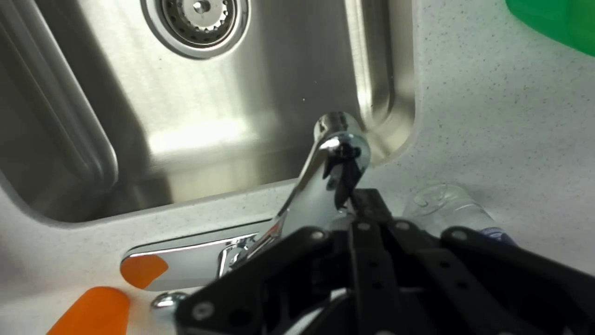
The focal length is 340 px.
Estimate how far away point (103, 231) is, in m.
0.34
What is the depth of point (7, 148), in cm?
32.9
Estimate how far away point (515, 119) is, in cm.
31.1
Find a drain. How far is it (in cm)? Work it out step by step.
Pixel: (199, 26)
Edge pixels: (151, 29), (245, 29)
Size in pixels = 245 - 151 = 94 px
Real size ≈ 10.9 cm
Distance from the camera = focal length * real size / size in pixels = 340 * 10.9 / 94 = 39.4 cm
